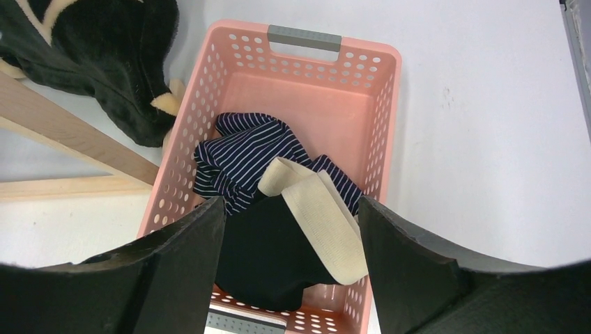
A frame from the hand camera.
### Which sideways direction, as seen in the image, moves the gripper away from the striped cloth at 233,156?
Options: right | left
right

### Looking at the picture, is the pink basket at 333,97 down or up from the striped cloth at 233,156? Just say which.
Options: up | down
up

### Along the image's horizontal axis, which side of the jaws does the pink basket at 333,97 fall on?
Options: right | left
right

